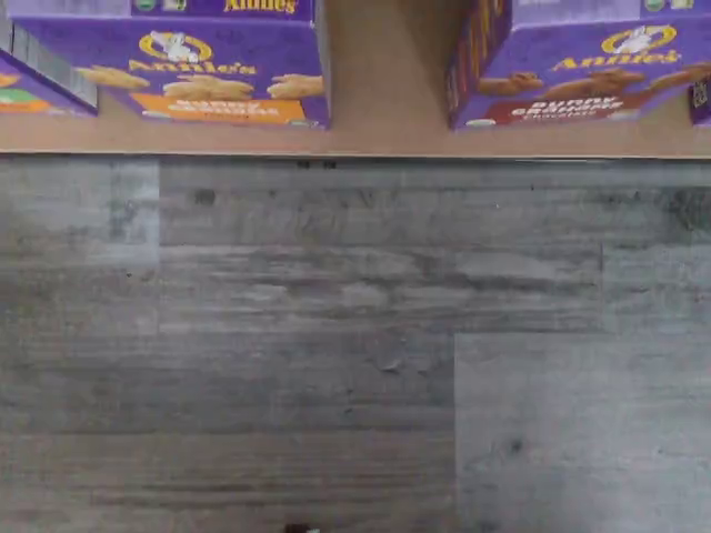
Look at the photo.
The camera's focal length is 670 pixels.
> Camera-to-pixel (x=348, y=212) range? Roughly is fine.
approximately 22 in
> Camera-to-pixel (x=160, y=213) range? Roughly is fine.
approximately 22 in
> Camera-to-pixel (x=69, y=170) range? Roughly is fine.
approximately 22 in
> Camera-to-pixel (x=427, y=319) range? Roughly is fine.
approximately 22 in
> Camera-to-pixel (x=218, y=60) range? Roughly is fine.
approximately 13 in
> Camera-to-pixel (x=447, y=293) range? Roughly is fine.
approximately 22 in
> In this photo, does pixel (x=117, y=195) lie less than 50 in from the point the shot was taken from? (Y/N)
Y
